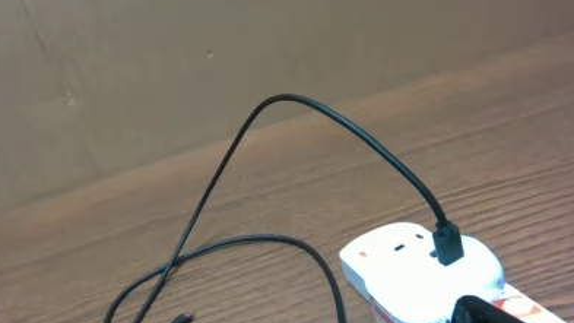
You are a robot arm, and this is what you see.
- Of the two, the spot at pixel (364, 119) and the spot at pixel (181, 217), which one is farther back? Reply in plain English.
- The spot at pixel (364, 119) is further.
- Using depth, how far is the spot at pixel (441, 256) from the spot at pixel (456, 136)? Reply in plain English.
- ~25.9 centimeters
- Next, the distance between the spot at pixel (167, 158) and the spot at pixel (501, 130). Reply in plain English.
- It comes to 40.0 centimeters.
- If you measured from the camera, would the spot at pixel (501, 130) or the spot at pixel (441, 256) be closer? Reply in plain English.
- It's the spot at pixel (441, 256).
- Camera distance of the spot at pixel (187, 105)? Reply in plain English.
- 61.9 centimeters or so.
- What's the z-distance of the spot at pixel (167, 158) from the camera? Reply in plain English.
- 63.8 centimeters.
- In this picture, how far from the camera is the spot at pixel (456, 136)? Reply in plain English.
- About 50.8 centimeters from the camera.
